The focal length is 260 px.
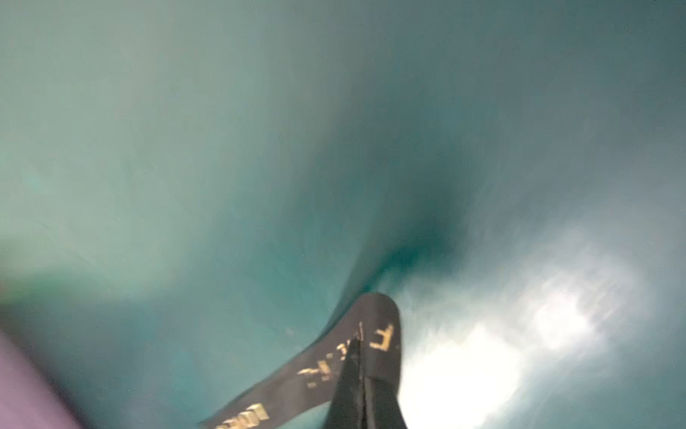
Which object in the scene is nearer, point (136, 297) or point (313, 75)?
point (313, 75)

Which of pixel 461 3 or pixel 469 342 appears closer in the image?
pixel 461 3

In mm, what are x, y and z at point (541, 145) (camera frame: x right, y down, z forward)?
(72, -23, 87)

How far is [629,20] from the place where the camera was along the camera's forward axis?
7.2 cm

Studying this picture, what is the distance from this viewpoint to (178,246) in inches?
6.68

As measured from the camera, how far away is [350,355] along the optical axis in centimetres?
8.7

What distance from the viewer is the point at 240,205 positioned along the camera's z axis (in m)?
0.14

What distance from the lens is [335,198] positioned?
12.2 centimetres

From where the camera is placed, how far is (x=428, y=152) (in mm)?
102

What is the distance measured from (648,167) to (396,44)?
0.316 feet

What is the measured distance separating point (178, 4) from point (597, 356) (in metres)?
0.24

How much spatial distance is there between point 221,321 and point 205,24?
15.6cm

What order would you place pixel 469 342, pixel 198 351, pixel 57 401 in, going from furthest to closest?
1. pixel 57 401
2. pixel 198 351
3. pixel 469 342

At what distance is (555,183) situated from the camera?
88mm

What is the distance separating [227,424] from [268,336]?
0.261 feet

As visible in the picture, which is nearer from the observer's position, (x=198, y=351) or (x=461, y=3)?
(x=461, y=3)

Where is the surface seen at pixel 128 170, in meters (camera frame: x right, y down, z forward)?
(-0.137, -0.027, 0.175)

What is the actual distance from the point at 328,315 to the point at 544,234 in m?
0.10

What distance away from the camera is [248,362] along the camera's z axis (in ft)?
0.54

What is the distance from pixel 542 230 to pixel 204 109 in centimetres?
16.8

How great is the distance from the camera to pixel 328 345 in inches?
5.38

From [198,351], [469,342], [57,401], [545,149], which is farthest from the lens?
[57,401]

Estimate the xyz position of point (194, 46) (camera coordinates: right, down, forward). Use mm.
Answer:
(-77, -82, 137)
